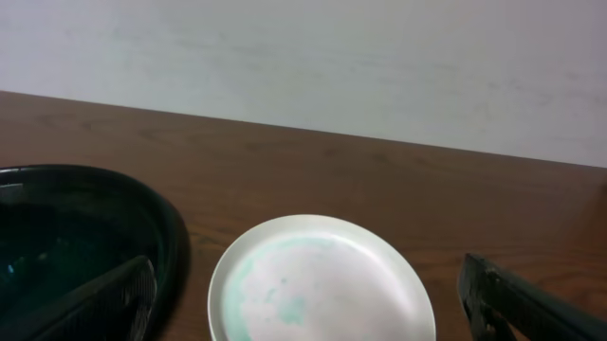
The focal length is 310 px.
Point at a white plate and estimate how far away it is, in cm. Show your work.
Location: (315, 283)
Opposite edges: (212, 278), (417, 278)
Apparent span = 417 - 212 = 205 px
Real span ~ 18.2 cm
Depth = focal length * real span / apparent span = 310 * 18.2 / 205 = 27.5 cm
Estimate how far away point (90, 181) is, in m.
0.383
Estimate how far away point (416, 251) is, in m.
0.349
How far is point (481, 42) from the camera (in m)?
0.510
